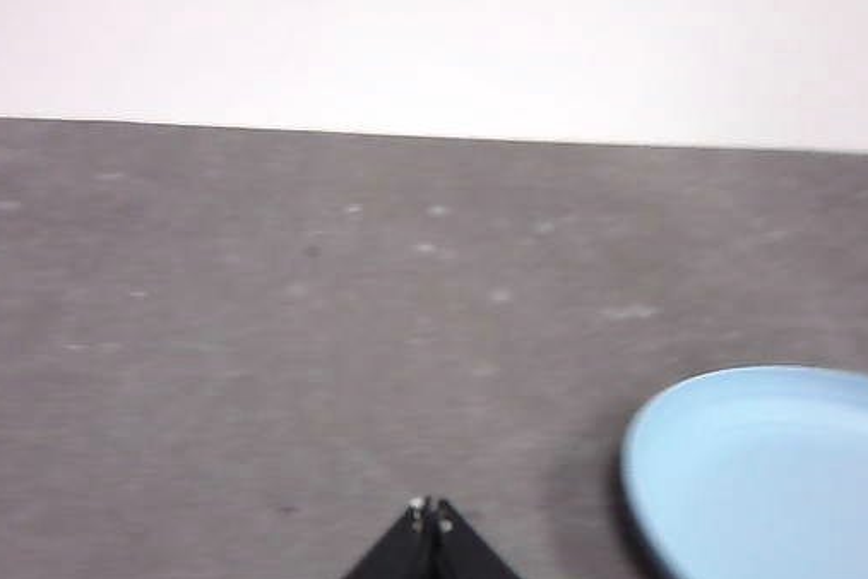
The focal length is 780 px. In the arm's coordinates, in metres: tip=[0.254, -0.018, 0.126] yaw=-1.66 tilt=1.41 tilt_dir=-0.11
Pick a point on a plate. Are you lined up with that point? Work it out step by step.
Plate: at (812, 531)
Spot straight below the gripper: below the picture
Gap right in the picture: about 0.162 m
Gap up in the picture: about 0.136 m
Picture right, in the arm's axes = (cos(yaw), sin(yaw)) = (cos(-1.66), sin(-1.66)) = (-0.089, -0.996)
Picture up, in the arm's axes = (-sin(yaw), cos(yaw)) = (0.996, -0.089)
Move = gap right * picture right + gap up * picture up = 0.162 * (-0.089, -0.996) + 0.136 * (0.996, -0.089) = (0.121, -0.173) m
Target = tip + move = (0.254, -0.018) + (0.121, -0.173) = (0.375, -0.191) m
Distance to move = sqrt(0.121^2 + (-0.173)^2) = 0.211 m
Lined up (within 0.02 m)? 0.211 >= 0.02, so no
